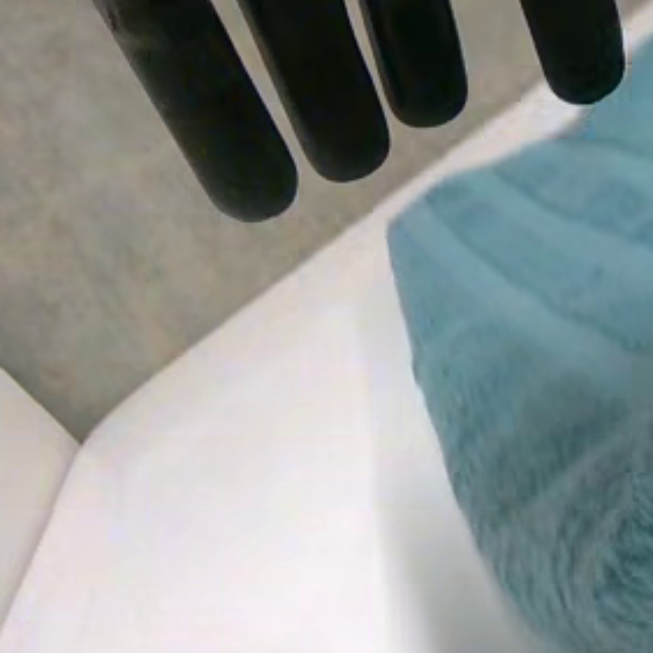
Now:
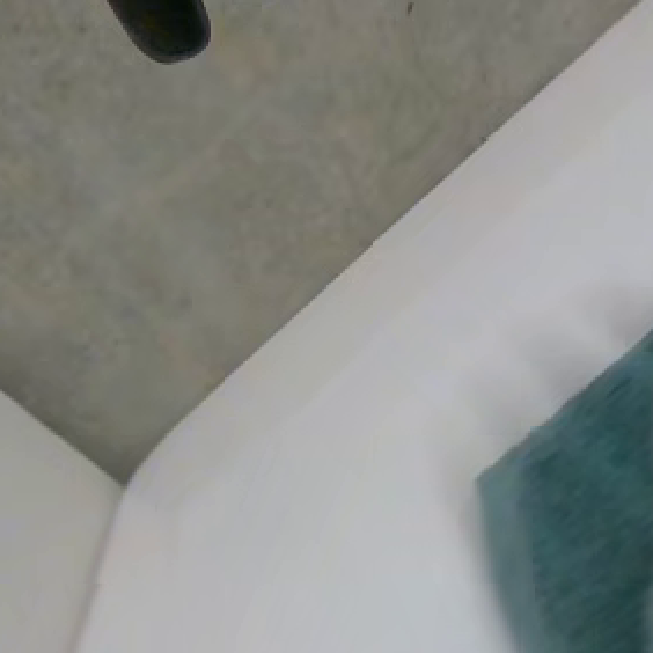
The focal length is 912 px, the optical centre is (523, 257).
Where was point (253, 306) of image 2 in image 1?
[222, 282]
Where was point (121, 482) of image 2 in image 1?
[78, 440]
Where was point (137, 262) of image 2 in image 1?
[115, 229]
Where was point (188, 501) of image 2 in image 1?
[141, 455]
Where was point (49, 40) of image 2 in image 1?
[53, 10]
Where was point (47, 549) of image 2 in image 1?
[1, 490]
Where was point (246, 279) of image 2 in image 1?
[218, 254]
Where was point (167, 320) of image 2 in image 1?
[139, 287]
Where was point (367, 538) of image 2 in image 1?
[302, 487]
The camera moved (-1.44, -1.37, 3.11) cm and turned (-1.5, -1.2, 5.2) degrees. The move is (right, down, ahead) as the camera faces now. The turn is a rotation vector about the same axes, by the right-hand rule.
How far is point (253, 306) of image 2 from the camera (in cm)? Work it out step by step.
In image 1: (222, 282)
Lens distortion: small
Corrected for the turn = (222, 282) rotated by (1.5, 1.2, -5.2) degrees = (246, 284)
Disparity in y = 284 − 306 = -22 px
Pixels from centre = 284 − 257 = 27 px
Depth = (focal length × move down − pixels from centre × move ahead) ÷ disparity = (912 × (-1.37) − 27 × 3.11) ÷ (-22) = (-1249.44 − 83.97) ÷ (-22) = -1333.41 ÷ (-22) = 60.6 cm
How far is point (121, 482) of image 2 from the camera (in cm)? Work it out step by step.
In image 1: (78, 440)
Lens distortion: small
Corrected for the turn = (78, 440) rotated by (1.5, 1.2, -5.2) degrees = (121, 452)
Disparity in y = 452 − 482 = -30 px
Pixels from centre = 452 − 257 = 195 px
Depth = (focal length × move down − pixels from centre × move ahead) ÷ disparity = (912 × (-1.37) − 195 × 3.11) ÷ (-30) = (-1249.44 − 606.45) ÷ (-30) = -1855.89 ÷ (-30) = 61.9 cm
